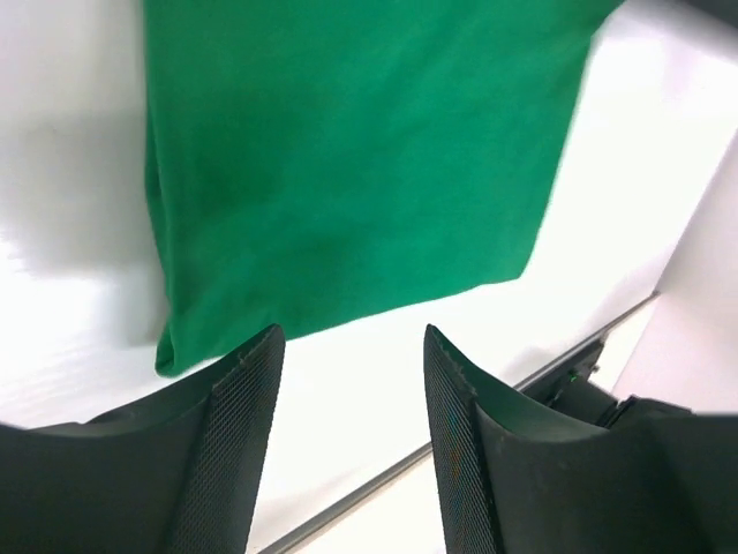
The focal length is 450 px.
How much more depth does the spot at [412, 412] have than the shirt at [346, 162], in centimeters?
16.7 cm

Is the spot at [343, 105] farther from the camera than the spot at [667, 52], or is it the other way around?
the spot at [667, 52]

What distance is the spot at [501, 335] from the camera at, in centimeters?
38.3 cm

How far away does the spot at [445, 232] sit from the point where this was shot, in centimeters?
22.8 cm

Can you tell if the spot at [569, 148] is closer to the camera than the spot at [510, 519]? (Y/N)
N

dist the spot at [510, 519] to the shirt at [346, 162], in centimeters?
14.3 cm

